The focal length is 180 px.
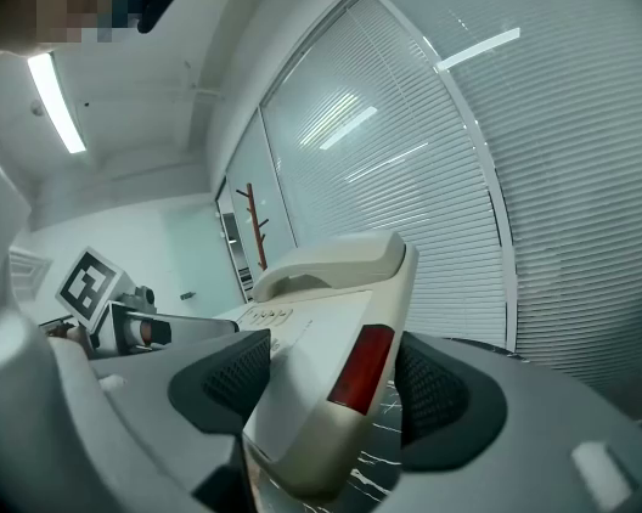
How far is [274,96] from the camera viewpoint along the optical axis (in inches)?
41.71

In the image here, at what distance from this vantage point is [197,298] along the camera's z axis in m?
2.654

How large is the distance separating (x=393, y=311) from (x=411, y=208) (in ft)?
2.215

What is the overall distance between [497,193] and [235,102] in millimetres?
2307

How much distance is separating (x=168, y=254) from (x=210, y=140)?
6.274 feet

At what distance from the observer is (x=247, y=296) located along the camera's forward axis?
124.11 inches

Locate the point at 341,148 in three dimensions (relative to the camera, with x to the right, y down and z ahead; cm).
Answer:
(9.1, -51.7, 79.3)

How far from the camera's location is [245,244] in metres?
2.133

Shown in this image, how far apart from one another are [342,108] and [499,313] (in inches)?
42.72

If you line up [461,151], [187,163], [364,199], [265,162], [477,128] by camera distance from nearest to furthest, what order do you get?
[477,128] < [461,151] < [364,199] < [265,162] < [187,163]

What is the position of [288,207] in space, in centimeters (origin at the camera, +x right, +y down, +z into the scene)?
(-22.6, -33.9, 123.5)

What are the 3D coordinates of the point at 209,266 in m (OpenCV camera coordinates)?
(-1.849, 0.185, 2.831)

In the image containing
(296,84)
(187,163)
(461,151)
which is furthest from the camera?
(187,163)

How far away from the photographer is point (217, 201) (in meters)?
2.980

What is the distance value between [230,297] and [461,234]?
3.266m

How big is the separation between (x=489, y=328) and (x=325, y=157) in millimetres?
1066

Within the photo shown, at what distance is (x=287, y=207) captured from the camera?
123.9 cm

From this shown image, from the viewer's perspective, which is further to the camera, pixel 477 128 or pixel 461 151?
pixel 461 151

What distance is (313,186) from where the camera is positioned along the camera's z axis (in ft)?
3.294

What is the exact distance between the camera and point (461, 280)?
561 mm

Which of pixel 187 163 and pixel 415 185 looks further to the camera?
pixel 187 163

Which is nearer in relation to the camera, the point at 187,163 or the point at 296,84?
the point at 296,84

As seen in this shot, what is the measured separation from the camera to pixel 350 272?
0.102 m
